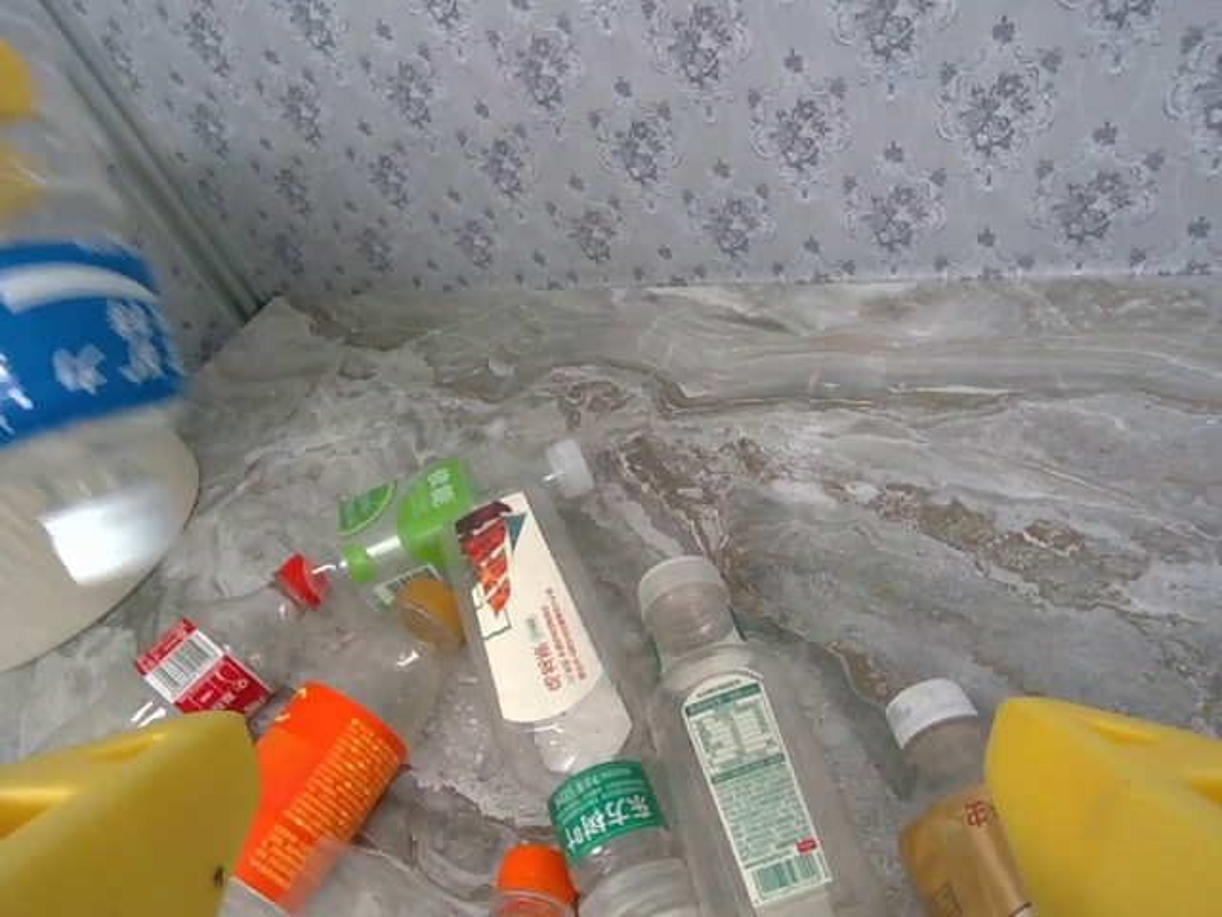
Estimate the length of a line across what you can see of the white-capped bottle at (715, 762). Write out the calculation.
Real span ~ 5.8 cm
Edge pixels: (662, 785), (810, 724)
Span in the image = sqrt((810 - 662)**2 + (785 - 724)**2) = 160 px
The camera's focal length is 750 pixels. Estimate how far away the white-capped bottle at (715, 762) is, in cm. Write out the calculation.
Distance from the camera = focal length * real span / span in the image = 750 * 5.8 / 160 = 27.2 cm
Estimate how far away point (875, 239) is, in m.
0.525
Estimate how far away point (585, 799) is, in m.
0.272
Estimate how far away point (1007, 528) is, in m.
0.358
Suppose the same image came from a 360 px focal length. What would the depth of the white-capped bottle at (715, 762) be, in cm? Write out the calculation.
Distance from the camera = focal length * real span / span in the image = 360 * 5.8 / 160 = 13.1 cm
